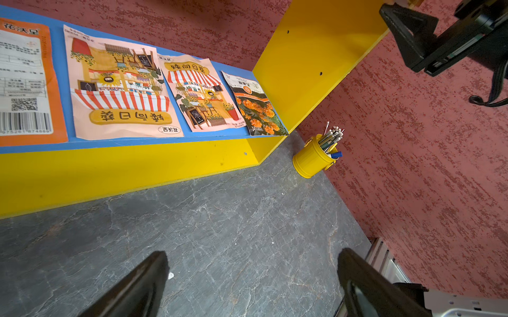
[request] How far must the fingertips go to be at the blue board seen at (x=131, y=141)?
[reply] about 8.0 in
